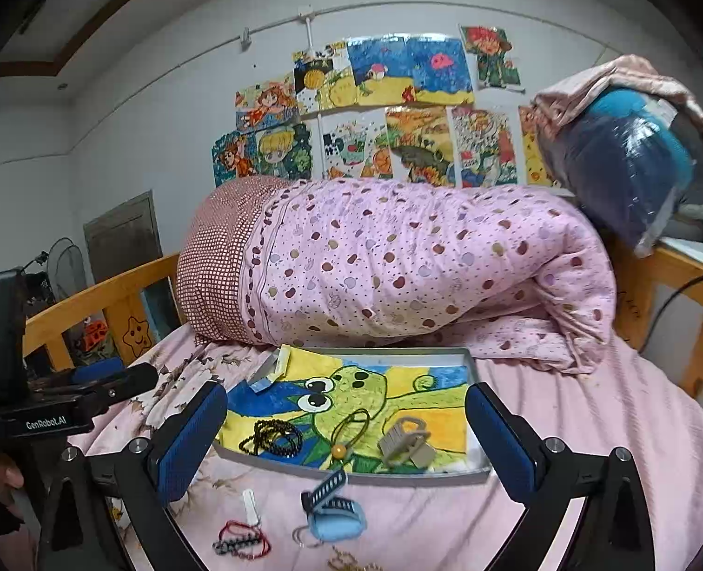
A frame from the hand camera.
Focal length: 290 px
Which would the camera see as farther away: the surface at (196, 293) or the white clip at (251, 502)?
surface at (196, 293)
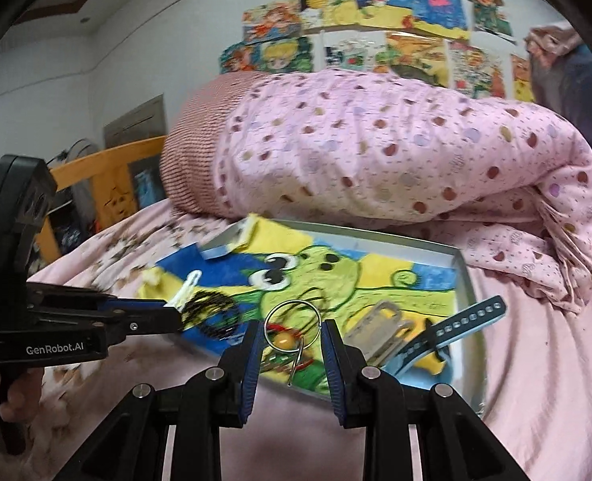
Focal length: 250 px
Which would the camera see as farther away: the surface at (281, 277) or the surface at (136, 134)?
surface at (136, 134)
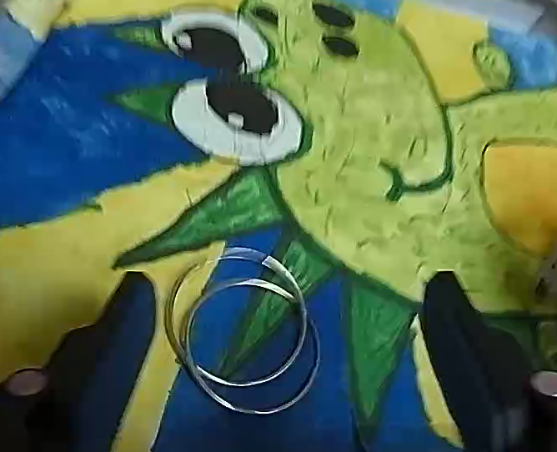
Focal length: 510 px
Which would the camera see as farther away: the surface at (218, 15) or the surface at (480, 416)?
surface at (218, 15)
